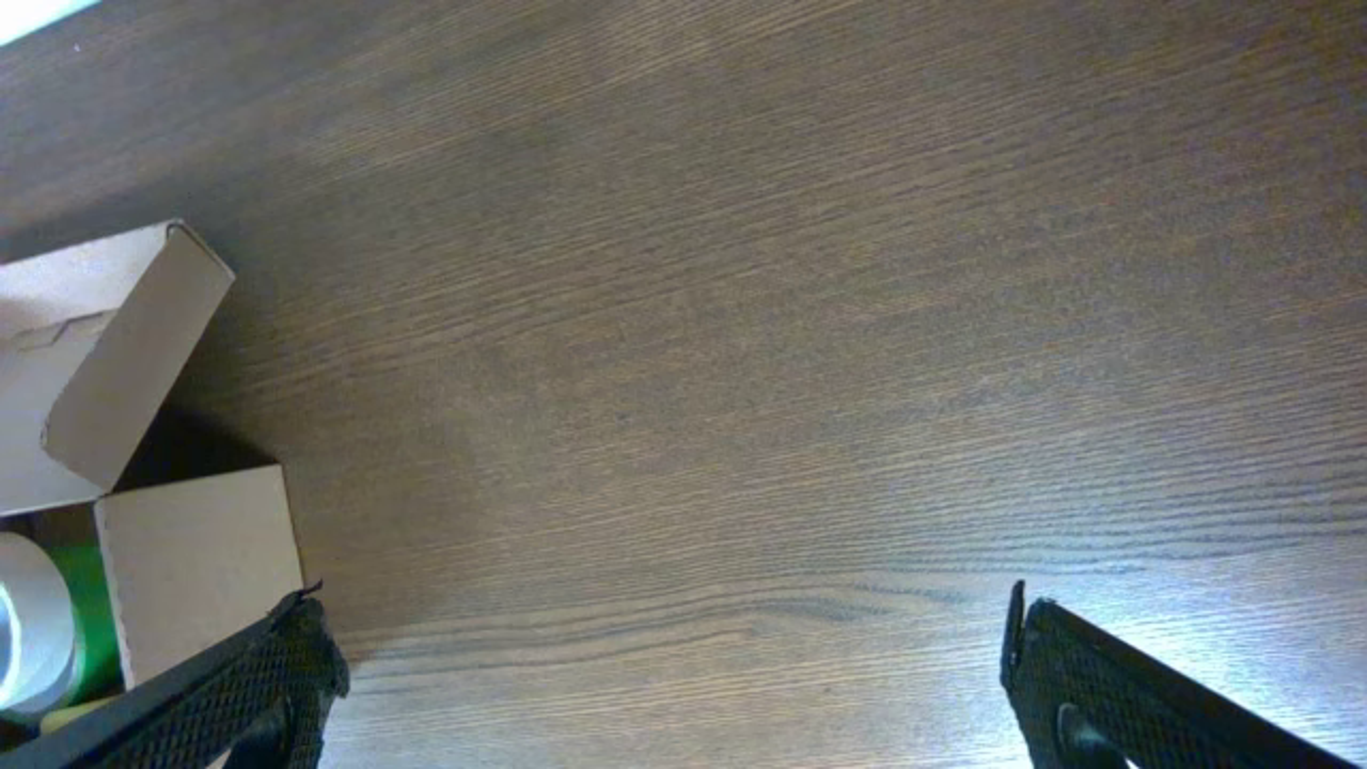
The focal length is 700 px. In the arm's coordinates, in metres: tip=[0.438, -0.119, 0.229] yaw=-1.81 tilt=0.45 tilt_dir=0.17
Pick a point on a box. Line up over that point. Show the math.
Box: at (92, 394)
Spot straight below the gripper: (776, 447)
Gap right in the picture ≈ -0.279 m
Gap up in the picture ≈ 0.026 m
Picture right, in the arm's axes = (cos(yaw), sin(yaw)) = (cos(-1.81), sin(-1.81)) = (-0.237, -0.972)
Picture up, in the arm's axes = (-sin(yaw), cos(yaw)) = (0.972, -0.237)
Move = gap right · picture right + gap up · picture up = -0.279 · (-0.237, -0.972) + 0.026 · (0.972, -0.237) = (0.091, 0.265) m
New position = tip + move = (0.438, -0.119) + (0.091, 0.265) = (0.529, 0.146) m
Distance to move = √(0.091² + 0.265²) = 0.280 m
Lined up before the move (within 0.02 m)? 0.280 ≥ 0.02, so no
